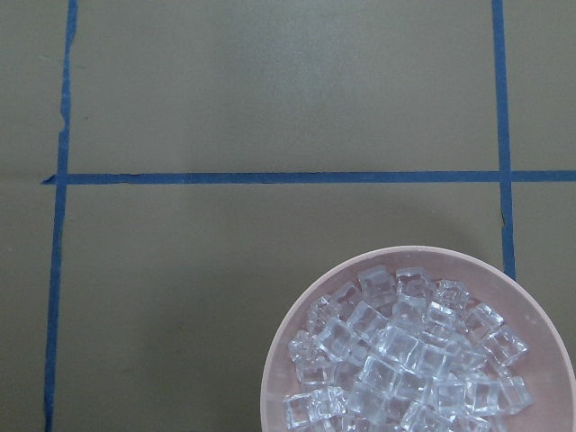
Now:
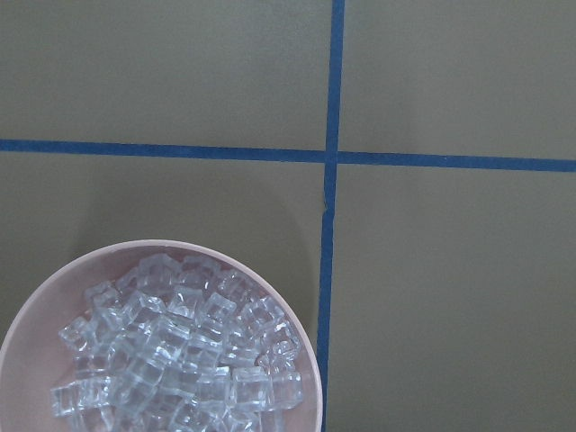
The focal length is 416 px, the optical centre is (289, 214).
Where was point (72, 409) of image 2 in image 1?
[305, 420]
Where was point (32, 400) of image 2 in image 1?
[277, 412]
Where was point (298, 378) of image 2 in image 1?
[521, 383]
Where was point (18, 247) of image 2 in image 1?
[216, 271]
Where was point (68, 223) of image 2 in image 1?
[263, 247]
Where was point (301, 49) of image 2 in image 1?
[470, 82]
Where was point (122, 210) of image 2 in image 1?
[314, 233]
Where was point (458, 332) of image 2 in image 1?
out of view
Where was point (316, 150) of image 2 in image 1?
[491, 171]
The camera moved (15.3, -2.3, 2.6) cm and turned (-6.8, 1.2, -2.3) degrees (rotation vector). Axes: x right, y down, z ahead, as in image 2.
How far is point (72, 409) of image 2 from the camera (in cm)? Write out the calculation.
Same point in image 1: (305, 420)
Lens distortion: small
Corrected for the turn = (305, 420) rotated by (6.8, -1.2, 2.3) degrees = (289, 362)
Shift in x = 289 - 72 = 217 px
Pixels from centre = 289 - 289 = 0 px
Depth = (focal length · move right - pixels from centre · move ahead) / shift = (416 · 15.3 - 0 · 2.6) / 217 = (6364.8 - 0) / 217 = 6364.8 / 217 = 29.3 cm
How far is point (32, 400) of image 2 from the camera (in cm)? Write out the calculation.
Same point in image 1: (277, 412)
Lens distortion: small
Corrected for the turn = (277, 412) rotated by (6.8, -1.2, 2.3) degrees = (262, 354)
Shift in x = 262 - 32 = 230 px
Pixels from centre = 262 - 289 = -27 px
Depth = (focal length · move right - pixels from centre · move ahead) / shift = (416 · 15.3 - (-27) · 2.6) / 230 = (6364.8 - (-70.2)) / 230 = 6435 / 230 = 28.0 cm
